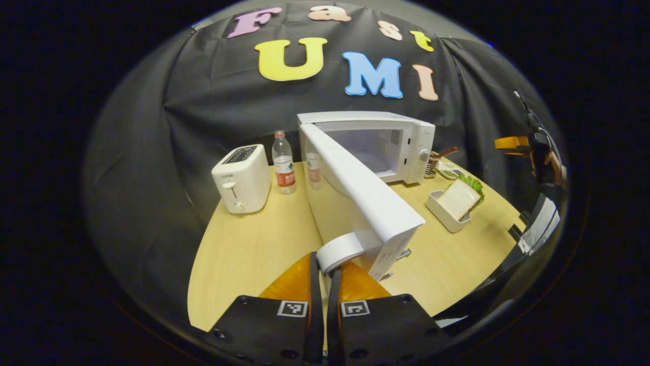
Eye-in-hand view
Taking depth into account, the white dish at [441, 212] and the sandwich at [460, 198] are 0.08 m apart.
The photo places the sandwich at [460, 198] at a depth of 0.37 m.
Of the point at [268, 284] and the white toaster at [241, 178], the one nearer the lens is the point at [268, 284].
